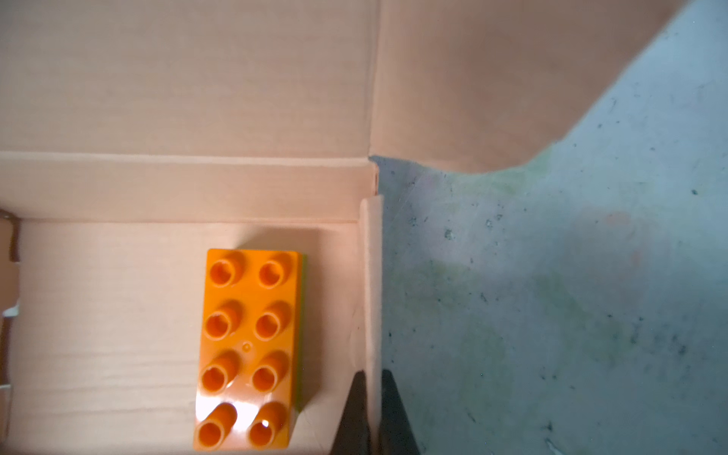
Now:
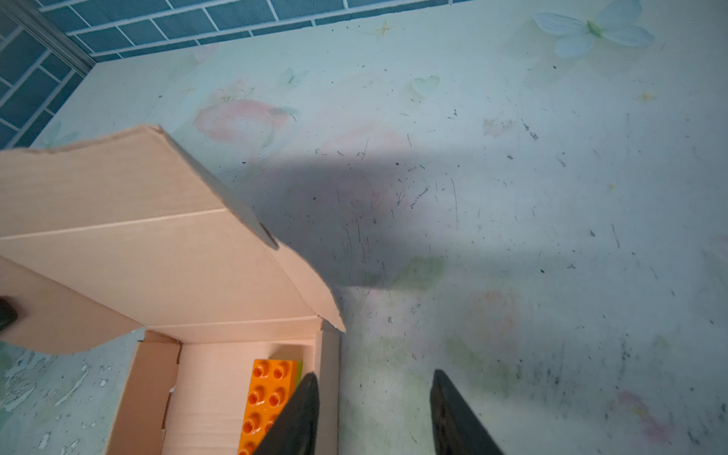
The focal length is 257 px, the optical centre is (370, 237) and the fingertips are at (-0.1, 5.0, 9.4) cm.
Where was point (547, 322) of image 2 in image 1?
[686, 268]
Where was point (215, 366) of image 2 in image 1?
[113, 267]
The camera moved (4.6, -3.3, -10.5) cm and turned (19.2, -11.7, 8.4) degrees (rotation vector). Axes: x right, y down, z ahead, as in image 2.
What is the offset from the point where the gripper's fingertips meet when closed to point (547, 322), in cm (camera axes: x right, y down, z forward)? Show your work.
In image 1: (686, 268)
Lens distortion: small
With the camera's turn undone = (686, 268) rotated by (-19.2, 11.7, -8.4) degrees = (918, 316)
Parallax in x = 918 - 547 = 371 px
Pixels from centre = 918 - 370 = 548 px
Depth = (focal length · move right - pixels from centre · move ahead) / parallax = (257 · 4.6 - 548 · (-10.5)) / 371 = (1182.2 - (-5754)) / 371 = 6936.2 / 371 = 18.7 cm
Right of the camera ≈ 12.9 cm
Down from the camera ≈ 5.7 cm
Offset = (right, down, depth) - fingertips = (12.9, 5.7, 18.7) - (-0.1, 5.0, 9.4) = (13.0, 0.7, 9.3) cm
Between the fingers? no
